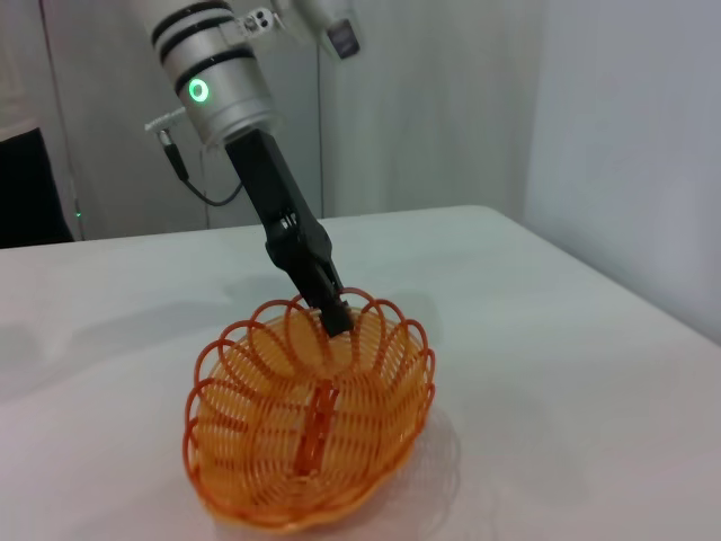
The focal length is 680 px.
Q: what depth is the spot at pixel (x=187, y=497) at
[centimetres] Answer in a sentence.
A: The spot at pixel (x=187, y=497) sits about 38.7 cm away.
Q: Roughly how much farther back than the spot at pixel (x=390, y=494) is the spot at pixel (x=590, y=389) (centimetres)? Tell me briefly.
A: Around 10.6 cm deeper.
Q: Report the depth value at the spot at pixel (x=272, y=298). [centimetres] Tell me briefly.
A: About 62.3 cm from the camera.
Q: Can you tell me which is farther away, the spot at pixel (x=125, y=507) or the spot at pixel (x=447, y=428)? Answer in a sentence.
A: It would be the spot at pixel (x=447, y=428).
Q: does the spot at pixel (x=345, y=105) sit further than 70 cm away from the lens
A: Yes
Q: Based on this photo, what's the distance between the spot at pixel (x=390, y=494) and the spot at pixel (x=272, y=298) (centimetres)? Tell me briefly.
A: About 27.0 cm, straight-line.
